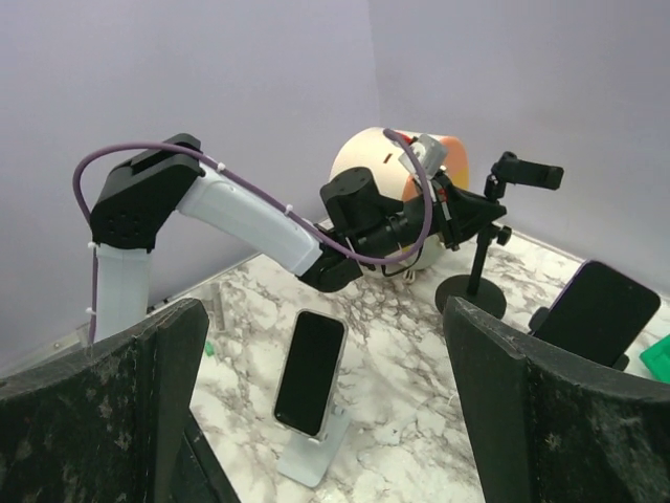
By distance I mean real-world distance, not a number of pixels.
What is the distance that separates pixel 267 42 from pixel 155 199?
54.3cm

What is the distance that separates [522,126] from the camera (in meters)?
0.759

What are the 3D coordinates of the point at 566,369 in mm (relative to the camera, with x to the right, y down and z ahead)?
(45, 23, 80)

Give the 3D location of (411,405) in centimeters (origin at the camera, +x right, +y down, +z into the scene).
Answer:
(10.6, 21.7, 59.0)

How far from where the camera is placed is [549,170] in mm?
480

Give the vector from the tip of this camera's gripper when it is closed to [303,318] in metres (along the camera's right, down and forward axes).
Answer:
(-0.040, 0.063, 0.383)

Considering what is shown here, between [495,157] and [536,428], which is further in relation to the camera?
[495,157]

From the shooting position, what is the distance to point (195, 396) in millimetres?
654

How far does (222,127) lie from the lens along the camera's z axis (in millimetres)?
824

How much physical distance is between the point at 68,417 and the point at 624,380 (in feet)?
0.332

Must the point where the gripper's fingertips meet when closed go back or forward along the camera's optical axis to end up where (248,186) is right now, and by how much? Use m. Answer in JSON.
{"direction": "forward", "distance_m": 0.323}

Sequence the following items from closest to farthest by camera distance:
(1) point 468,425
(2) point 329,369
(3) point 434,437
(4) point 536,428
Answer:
(4) point 536,428
(1) point 468,425
(2) point 329,369
(3) point 434,437

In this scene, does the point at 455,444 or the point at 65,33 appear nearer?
the point at 455,444

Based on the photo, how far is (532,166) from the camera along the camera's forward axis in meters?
0.482

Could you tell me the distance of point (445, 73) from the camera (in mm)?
843

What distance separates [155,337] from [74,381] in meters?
0.031

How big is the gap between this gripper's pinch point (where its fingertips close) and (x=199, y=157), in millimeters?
341

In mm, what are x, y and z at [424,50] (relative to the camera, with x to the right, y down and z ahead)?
(181, -428, 857)

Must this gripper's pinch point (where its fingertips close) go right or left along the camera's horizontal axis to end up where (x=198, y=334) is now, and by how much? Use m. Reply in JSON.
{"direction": "left", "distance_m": 0.042}

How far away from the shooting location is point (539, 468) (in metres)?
0.077

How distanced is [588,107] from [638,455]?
0.747m

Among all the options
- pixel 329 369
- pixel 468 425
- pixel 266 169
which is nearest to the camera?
pixel 468 425

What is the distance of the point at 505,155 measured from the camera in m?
0.491

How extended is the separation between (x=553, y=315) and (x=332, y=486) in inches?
13.48

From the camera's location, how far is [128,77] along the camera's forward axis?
2.262 feet

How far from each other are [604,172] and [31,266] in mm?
1003
